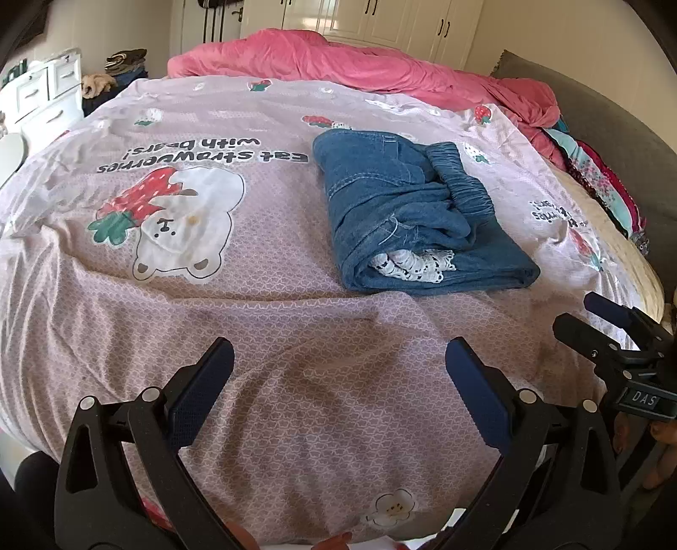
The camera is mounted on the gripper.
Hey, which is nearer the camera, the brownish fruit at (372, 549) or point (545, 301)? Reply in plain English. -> This image doesn't seem to have a brownish fruit in it.
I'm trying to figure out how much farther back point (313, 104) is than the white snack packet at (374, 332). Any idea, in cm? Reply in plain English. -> The camera can't see the white snack packet from here.
Find the depth of the denim pants at (405, 207). I need it in cm. Reply in plain English. -> Depth: 13.1 cm.
Find the pink bear-and-strawberry sheet and give the pixel. -> (253, 318)
How far does point (340, 441) lie from the point of view of this shot, in cm? Reply in plain English. -> That's 10.8 cm.
